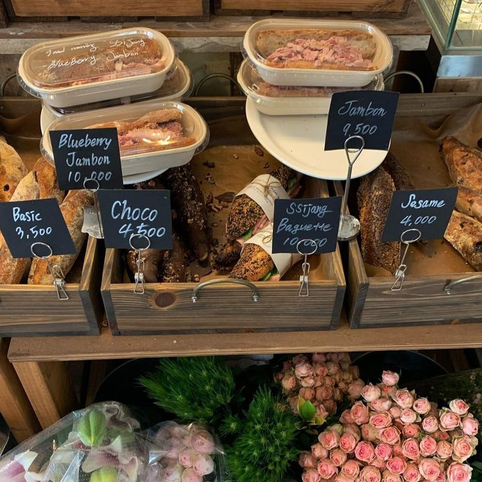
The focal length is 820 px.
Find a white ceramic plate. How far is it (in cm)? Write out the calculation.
Position in the image: (306, 145)
Edges: (246, 117), (370, 171)
Size in pixels = sqrt((370 - 246)^2 + (171 - 117)^2) = 135 px
Actual size: about 19.6 cm
Distance from the camera = focal length * actual size / size in pixels = 820 * 19.6 / 135 = 119.1 cm
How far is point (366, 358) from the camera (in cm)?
133.5
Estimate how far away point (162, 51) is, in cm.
117.2
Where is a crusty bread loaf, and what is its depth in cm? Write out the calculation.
Position in the image: (75, 232)
Edges: (42, 283), (87, 190)
Size in pixels = sqrt((87 - 42)^2 + (283 - 190)^2) = 103 px
Actual size: about 14.0 cm
Distance from the camera = focal length * actual size / size in pixels = 820 * 14.0 / 103 = 111.5 cm
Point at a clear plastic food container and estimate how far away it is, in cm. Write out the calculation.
Position in the image: (143, 134)
Edges: (46, 129), (208, 137)
Size in pixels = sqrt((208 - 46)^2 + (137 - 129)^2) = 162 px
Actual size: about 22.6 cm
Distance from the camera = focal length * actual size / size in pixels = 820 * 22.6 / 162 = 114.4 cm
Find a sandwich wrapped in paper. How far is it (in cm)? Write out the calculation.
Position in the image: (255, 210)
Edges: (215, 261), (287, 167)
Size in pixels = sqrt((287 - 215)^2 + (261 - 167)^2) = 118 px
Actual size: about 16.9 cm
Distance from the camera = focal length * actual size / size in pixels = 820 * 16.9 / 118 = 117.4 cm
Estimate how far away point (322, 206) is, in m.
0.98
